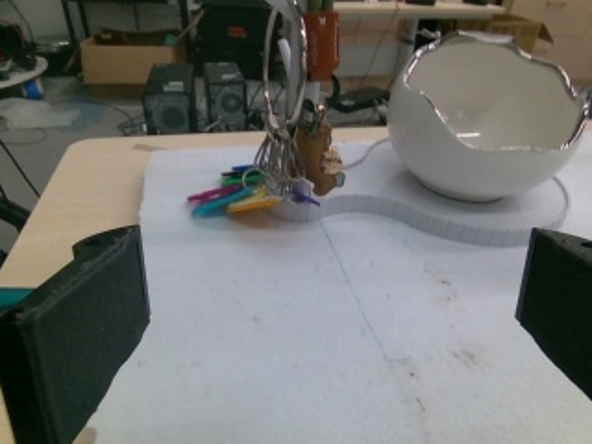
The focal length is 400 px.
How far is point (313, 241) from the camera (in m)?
0.28
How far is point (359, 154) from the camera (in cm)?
36.8
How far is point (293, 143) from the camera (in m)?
0.27
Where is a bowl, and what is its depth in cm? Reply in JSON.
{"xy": [481, 130], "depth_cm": 34.5}
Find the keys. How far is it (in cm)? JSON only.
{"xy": [265, 191], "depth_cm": 29.1}
